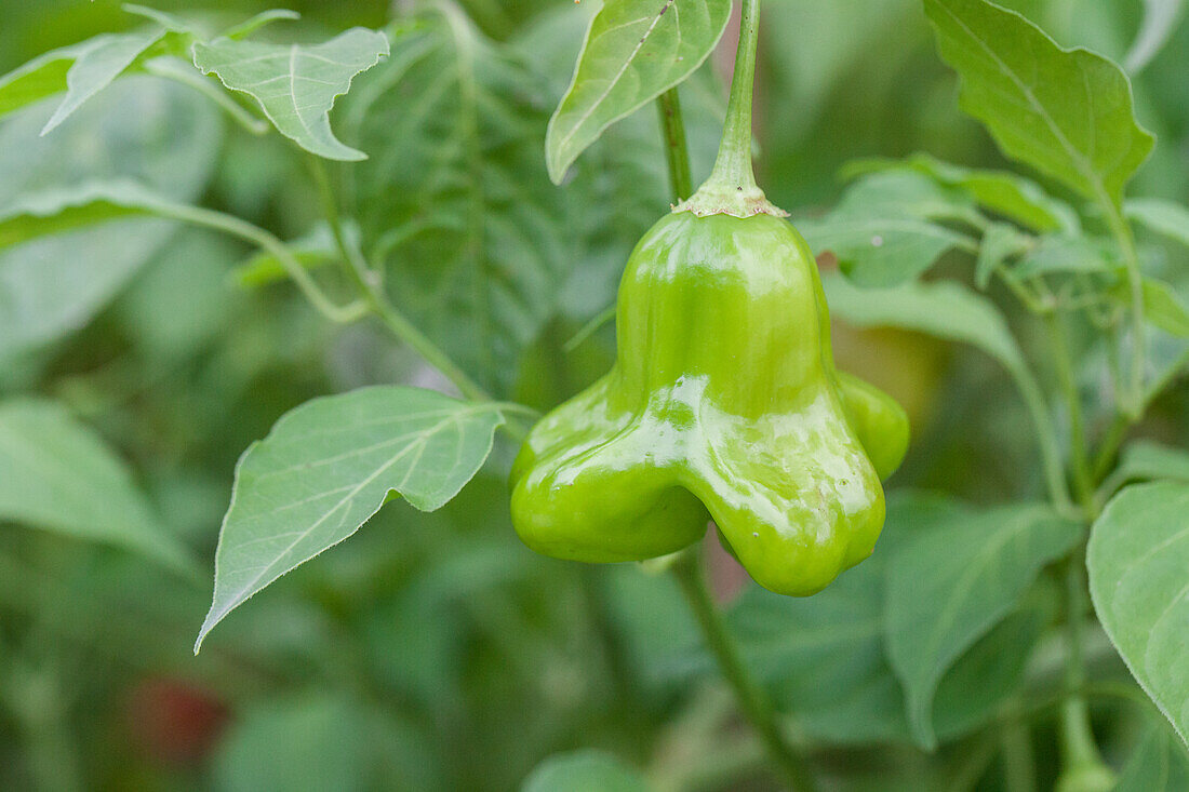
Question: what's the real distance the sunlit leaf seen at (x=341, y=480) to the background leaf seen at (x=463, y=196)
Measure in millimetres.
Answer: 90

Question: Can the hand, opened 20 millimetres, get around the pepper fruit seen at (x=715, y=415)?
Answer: No.

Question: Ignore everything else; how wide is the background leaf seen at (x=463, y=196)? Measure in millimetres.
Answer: 35

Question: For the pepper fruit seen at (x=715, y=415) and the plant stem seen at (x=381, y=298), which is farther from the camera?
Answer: plant stem

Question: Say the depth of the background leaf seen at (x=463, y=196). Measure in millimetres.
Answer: 315

